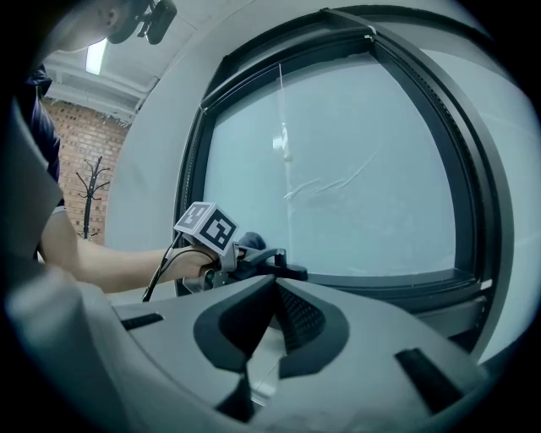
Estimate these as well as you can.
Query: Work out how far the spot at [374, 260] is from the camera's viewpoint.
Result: 20.6 centimeters
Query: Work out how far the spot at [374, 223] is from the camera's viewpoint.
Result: 21.6 centimeters
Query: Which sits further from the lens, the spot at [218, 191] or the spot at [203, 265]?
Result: the spot at [218, 191]
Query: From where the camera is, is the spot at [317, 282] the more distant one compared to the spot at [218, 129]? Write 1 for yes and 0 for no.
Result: 0
